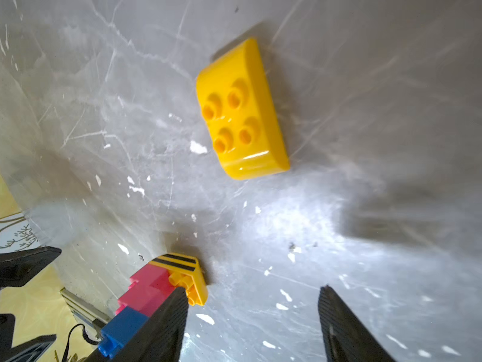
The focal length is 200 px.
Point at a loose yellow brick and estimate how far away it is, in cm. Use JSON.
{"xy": [243, 109], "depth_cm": 9.9}
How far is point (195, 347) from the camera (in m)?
0.269
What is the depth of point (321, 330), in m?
0.150
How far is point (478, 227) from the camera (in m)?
0.086
